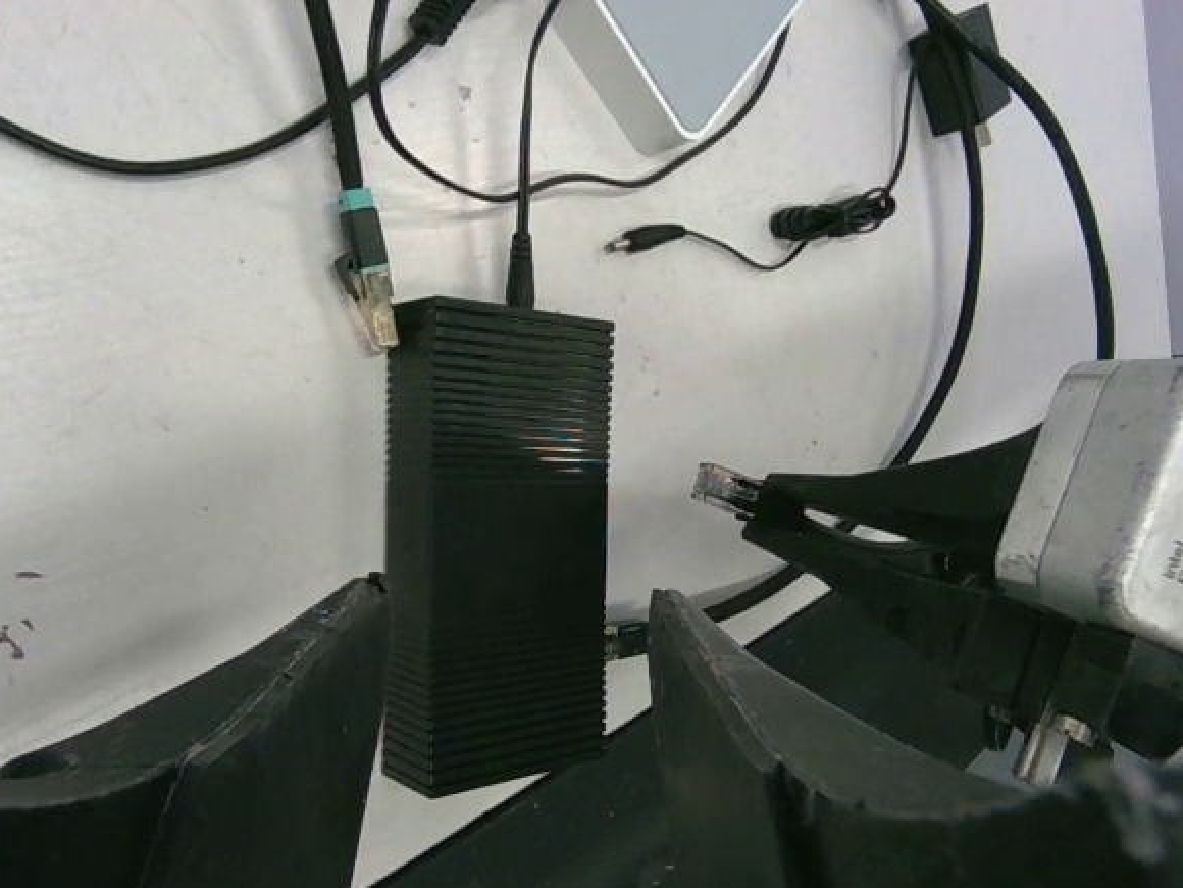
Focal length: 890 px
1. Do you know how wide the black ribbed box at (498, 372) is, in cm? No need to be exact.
To grasp the black ribbed box at (498, 372), the gripper must open about 7 centimeters.
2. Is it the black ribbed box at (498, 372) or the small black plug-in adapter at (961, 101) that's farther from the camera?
In this photo, of the black ribbed box at (498, 372) and the small black plug-in adapter at (961, 101), the more distant one is the small black plug-in adapter.
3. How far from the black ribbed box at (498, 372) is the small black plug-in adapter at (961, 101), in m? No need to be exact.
The vector from the small black plug-in adapter at (961, 101) to the black ribbed box at (498, 372) has a length of 0.30 meters.
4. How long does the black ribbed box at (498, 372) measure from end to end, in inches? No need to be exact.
The physical length of the black ribbed box at (498, 372) comes to roughly 5 inches.
